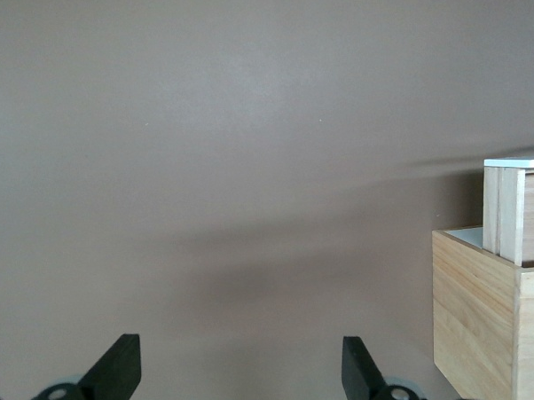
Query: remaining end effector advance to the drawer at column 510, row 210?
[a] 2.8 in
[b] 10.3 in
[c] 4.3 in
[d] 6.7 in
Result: b
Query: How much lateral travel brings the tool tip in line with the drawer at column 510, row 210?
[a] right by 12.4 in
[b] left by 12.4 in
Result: a
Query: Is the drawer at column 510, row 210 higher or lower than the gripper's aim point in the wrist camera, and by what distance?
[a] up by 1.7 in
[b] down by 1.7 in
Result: a
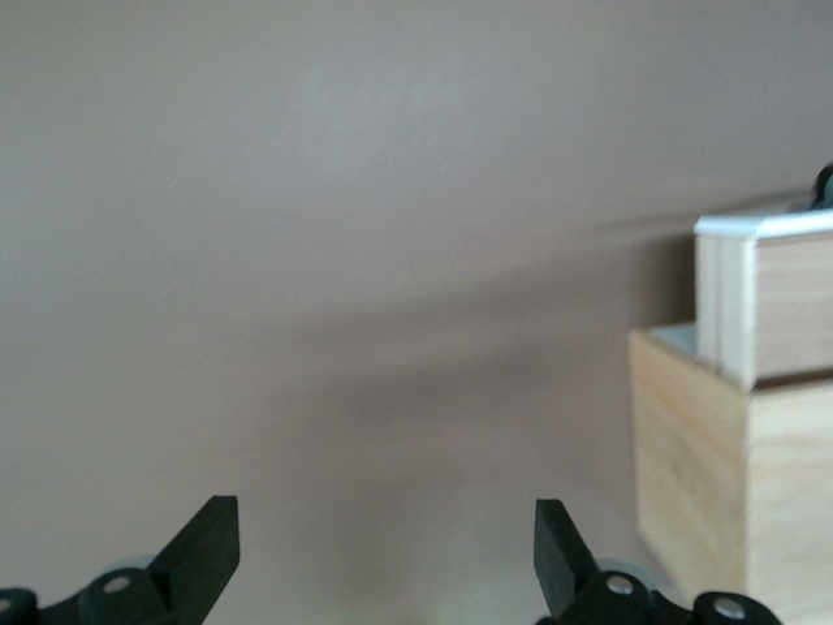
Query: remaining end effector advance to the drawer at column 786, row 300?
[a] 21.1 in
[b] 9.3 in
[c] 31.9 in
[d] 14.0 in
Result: b
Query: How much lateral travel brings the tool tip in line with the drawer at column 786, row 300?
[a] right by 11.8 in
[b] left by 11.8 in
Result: a
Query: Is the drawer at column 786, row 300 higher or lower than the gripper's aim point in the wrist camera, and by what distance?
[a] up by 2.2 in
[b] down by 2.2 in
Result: a
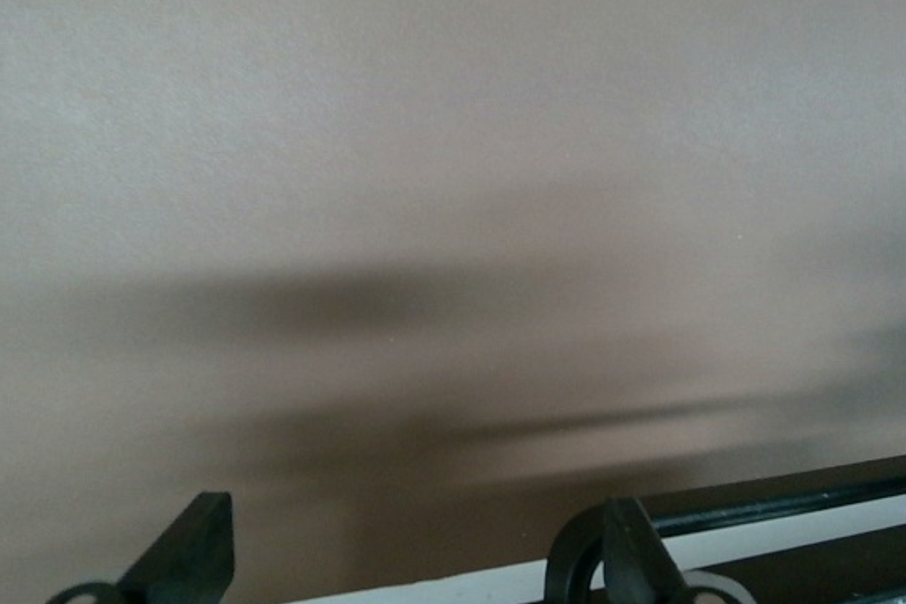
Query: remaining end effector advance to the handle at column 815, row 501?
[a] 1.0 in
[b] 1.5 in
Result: a
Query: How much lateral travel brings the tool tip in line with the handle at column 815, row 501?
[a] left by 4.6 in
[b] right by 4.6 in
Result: b
